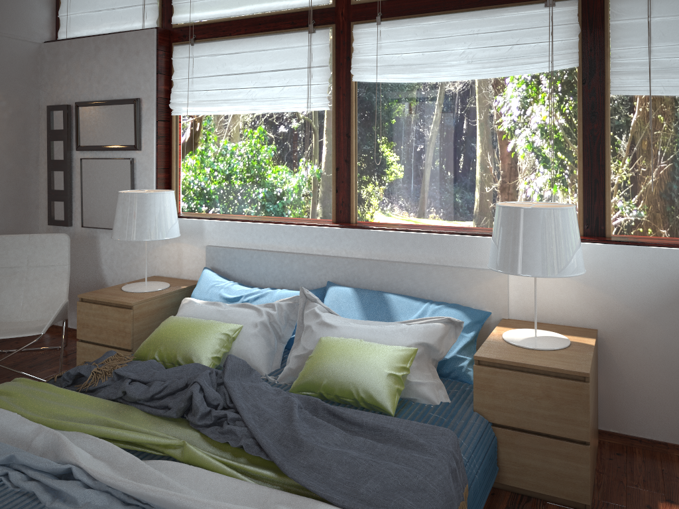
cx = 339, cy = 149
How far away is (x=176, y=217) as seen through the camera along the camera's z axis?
3.54m

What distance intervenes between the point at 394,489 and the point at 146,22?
3486mm

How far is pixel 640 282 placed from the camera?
2.61 metres

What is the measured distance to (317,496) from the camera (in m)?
1.65

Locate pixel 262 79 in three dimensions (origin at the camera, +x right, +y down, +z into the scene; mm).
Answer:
(-491, -447, 3676)

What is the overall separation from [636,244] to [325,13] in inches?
82.4

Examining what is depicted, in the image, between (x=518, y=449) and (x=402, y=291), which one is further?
(x=402, y=291)

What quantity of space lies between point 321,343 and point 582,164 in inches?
59.8

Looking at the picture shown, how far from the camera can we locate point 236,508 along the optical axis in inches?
58.0

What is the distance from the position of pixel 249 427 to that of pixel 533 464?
1.13m

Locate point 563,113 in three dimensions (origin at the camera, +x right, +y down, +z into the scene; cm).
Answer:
(112, -18, 290)

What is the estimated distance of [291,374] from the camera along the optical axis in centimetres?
256

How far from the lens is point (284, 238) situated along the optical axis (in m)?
3.45

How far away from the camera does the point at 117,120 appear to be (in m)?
4.04

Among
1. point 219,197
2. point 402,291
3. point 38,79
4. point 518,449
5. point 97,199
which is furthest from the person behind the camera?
point 38,79

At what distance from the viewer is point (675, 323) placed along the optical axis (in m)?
2.55

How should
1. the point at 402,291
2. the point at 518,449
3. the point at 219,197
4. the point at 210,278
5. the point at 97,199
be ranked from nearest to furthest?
the point at 518,449 → the point at 402,291 → the point at 210,278 → the point at 219,197 → the point at 97,199

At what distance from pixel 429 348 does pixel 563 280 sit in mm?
746

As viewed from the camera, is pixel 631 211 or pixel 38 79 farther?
pixel 38 79

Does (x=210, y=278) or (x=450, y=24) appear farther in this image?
(x=210, y=278)

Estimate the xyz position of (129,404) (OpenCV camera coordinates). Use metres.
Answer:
(-0.79, 0.96, 2.18)

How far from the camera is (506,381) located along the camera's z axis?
7.38 ft

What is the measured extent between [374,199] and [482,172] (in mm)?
644
